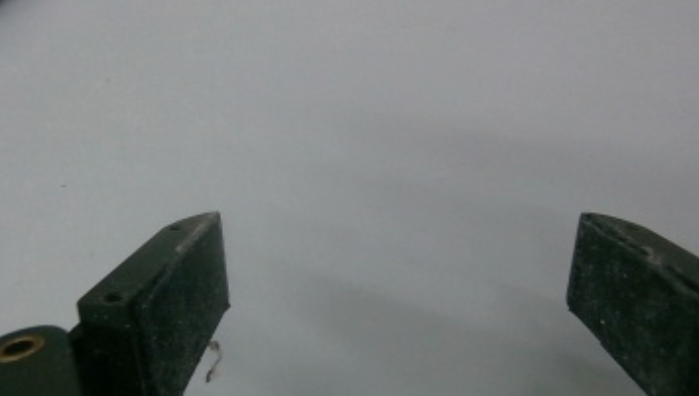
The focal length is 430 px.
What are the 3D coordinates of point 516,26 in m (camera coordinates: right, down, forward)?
(0.066, -0.068, 0.168)

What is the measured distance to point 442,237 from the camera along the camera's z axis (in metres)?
0.12

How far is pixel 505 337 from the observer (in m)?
0.11

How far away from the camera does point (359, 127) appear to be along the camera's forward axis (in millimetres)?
155

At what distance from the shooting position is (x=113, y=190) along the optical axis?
0.16m

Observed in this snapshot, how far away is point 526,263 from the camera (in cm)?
11.6

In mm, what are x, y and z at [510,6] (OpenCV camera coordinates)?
(66, -78, 175)

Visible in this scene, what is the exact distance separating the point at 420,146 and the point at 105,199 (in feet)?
0.38

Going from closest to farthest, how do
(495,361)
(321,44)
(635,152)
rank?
(495,361), (635,152), (321,44)

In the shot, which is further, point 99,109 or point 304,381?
point 99,109

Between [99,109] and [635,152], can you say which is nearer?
[635,152]

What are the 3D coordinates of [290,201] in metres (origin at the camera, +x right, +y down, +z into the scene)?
(-0.019, 0.001, 0.142)

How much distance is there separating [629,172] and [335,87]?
0.10m

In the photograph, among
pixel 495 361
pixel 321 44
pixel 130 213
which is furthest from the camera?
pixel 321 44

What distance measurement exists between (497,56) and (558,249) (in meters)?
0.08

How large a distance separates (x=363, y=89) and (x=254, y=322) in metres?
0.09

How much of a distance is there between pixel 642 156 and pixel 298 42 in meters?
0.14

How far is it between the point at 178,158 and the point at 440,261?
10.5 cm

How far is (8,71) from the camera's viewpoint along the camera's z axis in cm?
21.9

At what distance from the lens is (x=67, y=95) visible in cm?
19.9

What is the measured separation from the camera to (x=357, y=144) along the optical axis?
5.91 inches

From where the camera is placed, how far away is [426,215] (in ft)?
0.43
